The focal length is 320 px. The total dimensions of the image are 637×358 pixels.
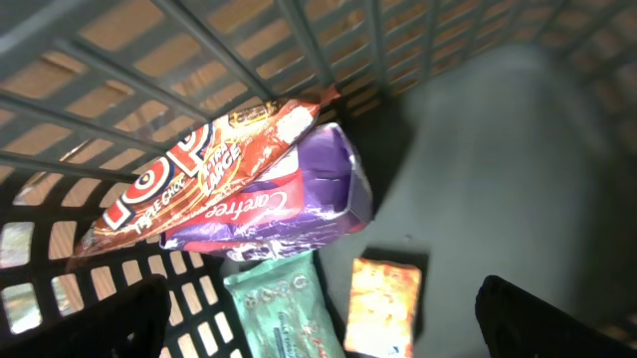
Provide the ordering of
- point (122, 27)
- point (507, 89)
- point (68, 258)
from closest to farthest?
point (122, 27), point (68, 258), point (507, 89)

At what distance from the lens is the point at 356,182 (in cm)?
20.6

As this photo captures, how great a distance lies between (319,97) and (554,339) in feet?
0.616

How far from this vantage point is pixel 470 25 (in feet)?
0.701

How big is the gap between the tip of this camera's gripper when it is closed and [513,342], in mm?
52

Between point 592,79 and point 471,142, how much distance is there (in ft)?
0.314

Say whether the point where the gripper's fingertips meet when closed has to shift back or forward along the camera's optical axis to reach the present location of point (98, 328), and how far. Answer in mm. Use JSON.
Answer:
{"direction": "back", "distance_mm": 25}

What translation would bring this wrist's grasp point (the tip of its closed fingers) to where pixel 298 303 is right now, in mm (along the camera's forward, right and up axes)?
(182, -19, -73)

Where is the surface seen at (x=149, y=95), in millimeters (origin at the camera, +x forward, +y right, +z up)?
(150, -80, 39)

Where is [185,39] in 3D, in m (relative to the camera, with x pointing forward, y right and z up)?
(0.128, -0.054, 0.056)

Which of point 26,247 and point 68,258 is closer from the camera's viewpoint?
point 26,247

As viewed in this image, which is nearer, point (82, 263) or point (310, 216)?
point (310, 216)

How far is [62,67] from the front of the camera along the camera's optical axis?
0.117 m

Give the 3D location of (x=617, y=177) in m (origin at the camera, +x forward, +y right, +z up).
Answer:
(0.253, 0.235, 0.002)

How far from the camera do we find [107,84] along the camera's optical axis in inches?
5.24

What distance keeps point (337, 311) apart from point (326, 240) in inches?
3.76

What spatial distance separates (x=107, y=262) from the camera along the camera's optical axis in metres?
0.223

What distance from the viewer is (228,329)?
292 millimetres

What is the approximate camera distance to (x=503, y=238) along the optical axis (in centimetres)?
26.9

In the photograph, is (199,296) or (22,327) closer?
(22,327)

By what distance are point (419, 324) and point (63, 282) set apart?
0.858 ft

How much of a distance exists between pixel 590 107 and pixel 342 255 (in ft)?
0.772

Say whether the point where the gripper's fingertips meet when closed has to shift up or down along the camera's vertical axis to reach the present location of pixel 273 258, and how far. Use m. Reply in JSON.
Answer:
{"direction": "down", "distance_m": 0.027}

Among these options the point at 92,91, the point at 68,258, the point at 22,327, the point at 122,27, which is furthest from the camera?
the point at 68,258

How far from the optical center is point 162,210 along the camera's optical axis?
0.186 meters

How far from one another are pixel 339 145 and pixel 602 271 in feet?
0.774

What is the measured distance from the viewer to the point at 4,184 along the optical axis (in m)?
0.156
